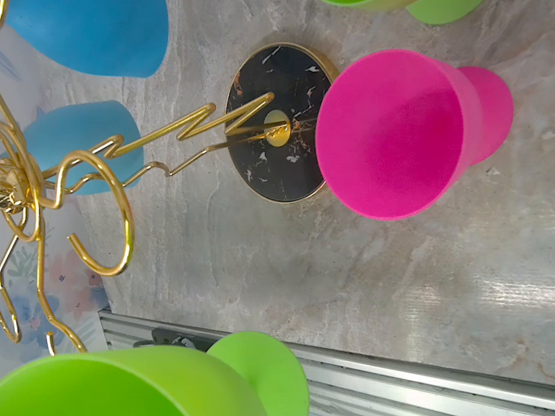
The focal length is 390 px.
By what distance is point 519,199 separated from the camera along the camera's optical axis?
1.111 ft

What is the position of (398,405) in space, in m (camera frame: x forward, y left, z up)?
(0.437, -0.139, -0.215)

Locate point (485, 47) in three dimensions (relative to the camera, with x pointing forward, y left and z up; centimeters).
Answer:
(33.5, -16.2, 11.5)

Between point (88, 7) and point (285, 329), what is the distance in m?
0.399

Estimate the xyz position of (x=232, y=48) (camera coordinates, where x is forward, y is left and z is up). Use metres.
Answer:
(0.477, 0.055, 0.170)

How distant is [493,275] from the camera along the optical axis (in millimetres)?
360

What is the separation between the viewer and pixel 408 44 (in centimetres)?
36.7

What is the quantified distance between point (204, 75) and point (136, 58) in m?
0.185

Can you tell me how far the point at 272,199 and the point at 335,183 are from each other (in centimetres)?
21.9

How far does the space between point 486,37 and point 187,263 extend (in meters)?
0.467

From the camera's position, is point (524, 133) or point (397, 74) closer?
point (397, 74)

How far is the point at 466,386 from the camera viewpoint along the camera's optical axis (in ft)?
1.278

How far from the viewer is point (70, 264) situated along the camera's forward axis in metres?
0.802

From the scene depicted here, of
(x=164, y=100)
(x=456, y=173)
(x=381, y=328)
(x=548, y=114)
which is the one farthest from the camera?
(x=164, y=100)

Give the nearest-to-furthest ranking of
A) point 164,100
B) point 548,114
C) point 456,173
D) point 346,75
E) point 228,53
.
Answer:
1. point 456,173
2. point 346,75
3. point 548,114
4. point 228,53
5. point 164,100

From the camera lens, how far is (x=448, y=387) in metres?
0.401

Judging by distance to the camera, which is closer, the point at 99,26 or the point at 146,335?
the point at 99,26

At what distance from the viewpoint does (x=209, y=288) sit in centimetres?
59.4

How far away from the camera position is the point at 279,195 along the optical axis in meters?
0.456

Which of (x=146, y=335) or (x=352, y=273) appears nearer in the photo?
(x=352, y=273)

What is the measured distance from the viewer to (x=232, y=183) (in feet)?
1.715

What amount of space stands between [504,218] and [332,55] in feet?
0.700
